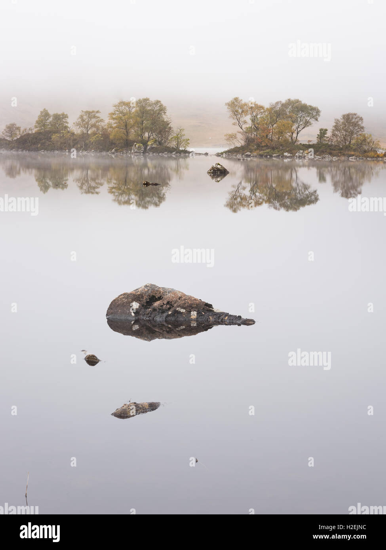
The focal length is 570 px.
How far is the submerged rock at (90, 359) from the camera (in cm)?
844.5
